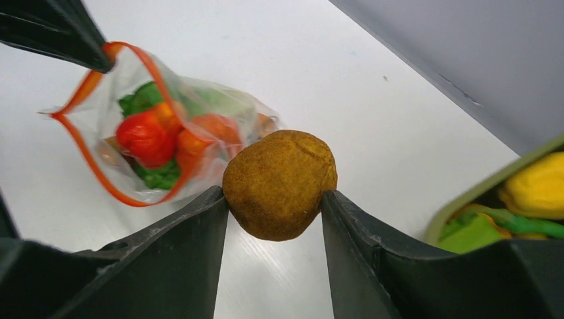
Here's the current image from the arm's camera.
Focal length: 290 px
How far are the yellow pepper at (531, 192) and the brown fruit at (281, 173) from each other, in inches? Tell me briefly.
Somewhere around 13.2 inches.

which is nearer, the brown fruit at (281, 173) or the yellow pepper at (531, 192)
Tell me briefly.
Pretty sure it's the brown fruit.

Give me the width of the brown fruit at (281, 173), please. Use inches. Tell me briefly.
Close to 2.2 inches.

